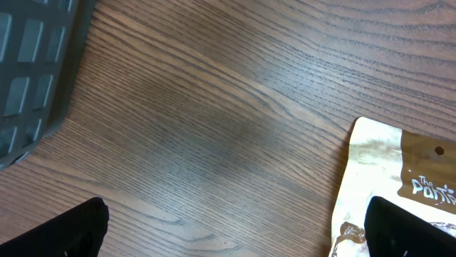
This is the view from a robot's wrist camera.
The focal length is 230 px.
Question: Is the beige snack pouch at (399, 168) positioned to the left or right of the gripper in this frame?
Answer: right

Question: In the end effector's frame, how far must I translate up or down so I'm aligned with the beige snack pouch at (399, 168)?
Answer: 2.3 inches down

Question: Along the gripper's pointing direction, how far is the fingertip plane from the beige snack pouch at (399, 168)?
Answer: approx. 4.4 inches

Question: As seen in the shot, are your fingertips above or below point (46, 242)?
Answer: above

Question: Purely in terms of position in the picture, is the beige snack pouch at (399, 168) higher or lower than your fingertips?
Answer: higher

